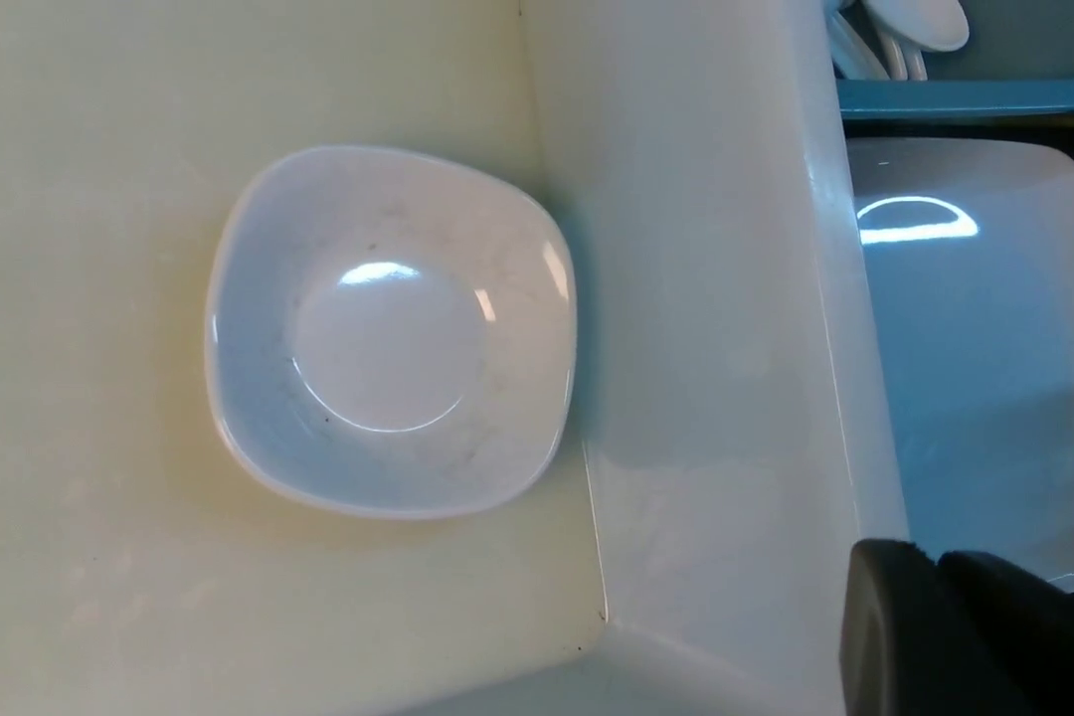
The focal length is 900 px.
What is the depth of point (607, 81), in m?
0.310
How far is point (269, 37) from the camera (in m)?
0.327
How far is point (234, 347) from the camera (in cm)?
29.5
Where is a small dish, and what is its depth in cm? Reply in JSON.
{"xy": [393, 299], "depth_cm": 33.2}
